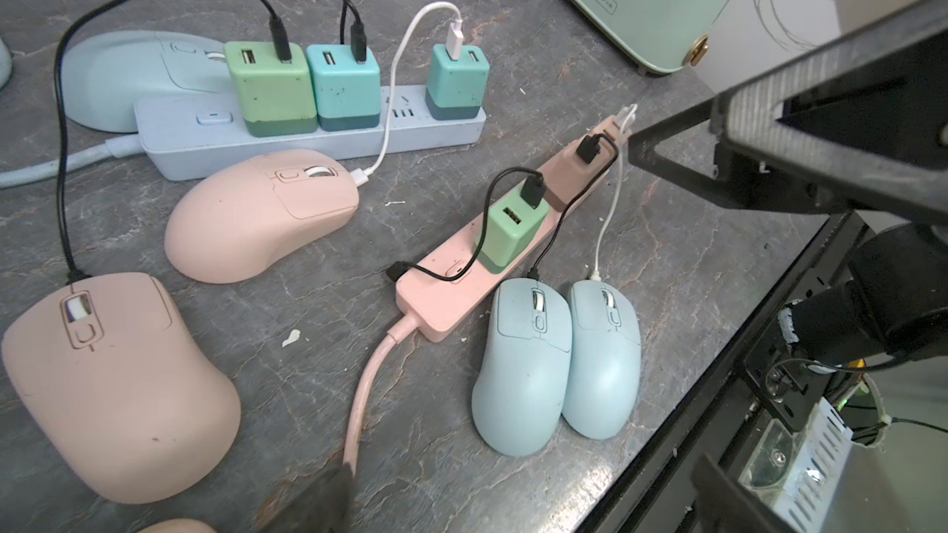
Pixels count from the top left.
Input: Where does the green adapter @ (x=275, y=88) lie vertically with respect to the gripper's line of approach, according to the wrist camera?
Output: I'd say 81 mm up.
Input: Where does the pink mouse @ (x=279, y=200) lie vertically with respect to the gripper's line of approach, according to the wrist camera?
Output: I'd say 26 mm up.
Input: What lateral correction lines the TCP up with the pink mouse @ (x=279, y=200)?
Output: Looks like 144 mm to the left.
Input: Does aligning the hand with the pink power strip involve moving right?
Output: no
